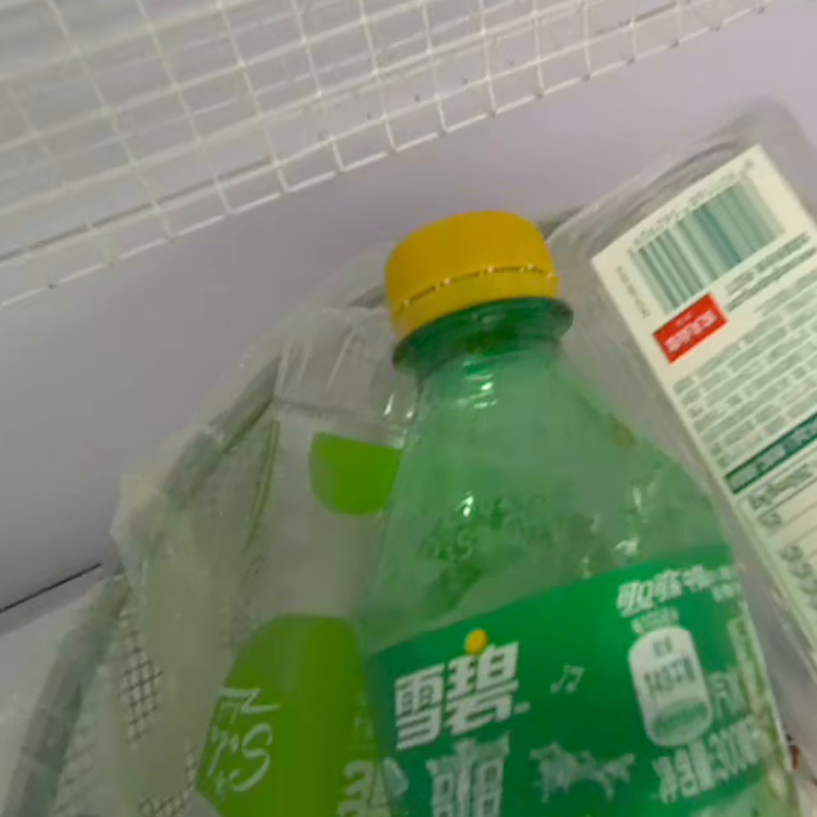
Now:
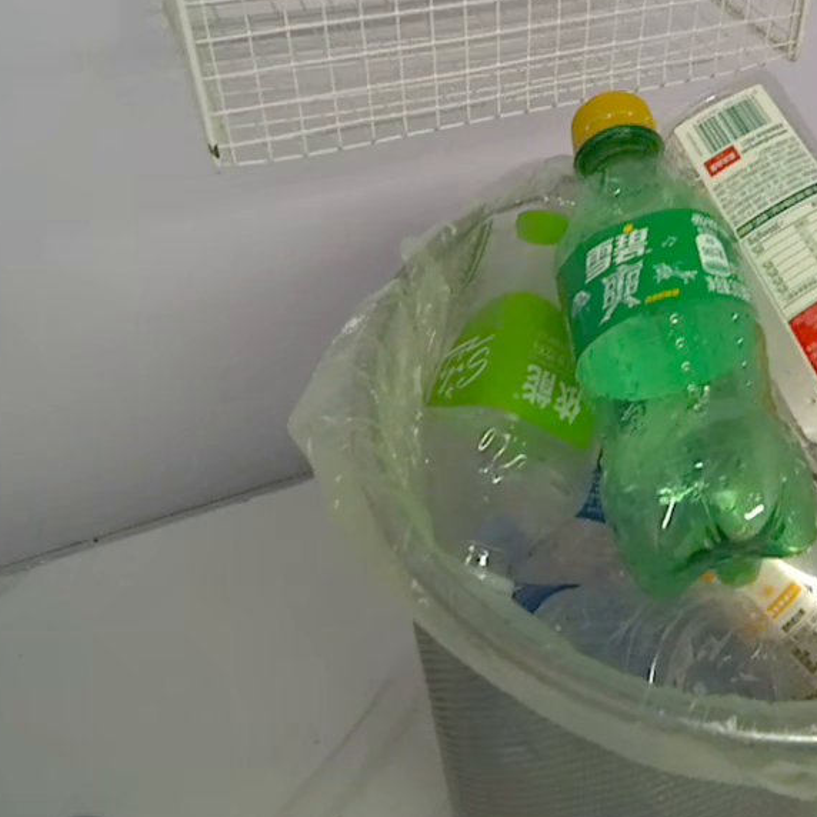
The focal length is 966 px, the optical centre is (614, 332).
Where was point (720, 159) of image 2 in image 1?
[686, 324]
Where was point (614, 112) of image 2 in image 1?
[467, 272]
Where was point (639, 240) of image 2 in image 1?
[499, 676]
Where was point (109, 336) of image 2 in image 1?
out of view
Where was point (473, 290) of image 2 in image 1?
[252, 575]
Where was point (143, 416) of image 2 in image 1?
out of view
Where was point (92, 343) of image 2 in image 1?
out of view
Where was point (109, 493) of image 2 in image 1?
out of view
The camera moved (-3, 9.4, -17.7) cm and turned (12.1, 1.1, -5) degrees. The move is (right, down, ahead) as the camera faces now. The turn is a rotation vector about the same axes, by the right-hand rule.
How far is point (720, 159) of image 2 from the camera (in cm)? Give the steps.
Match in image 1: (686, 324)
Lens distortion: small, but non-square pixels can throw off triangulation
Depth ≈ 34.5 cm
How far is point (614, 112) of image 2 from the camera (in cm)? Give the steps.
Match in image 1: (467, 272)
Lens distortion: small, but non-square pixels can throw off triangulation
Depth ≈ 33.7 cm
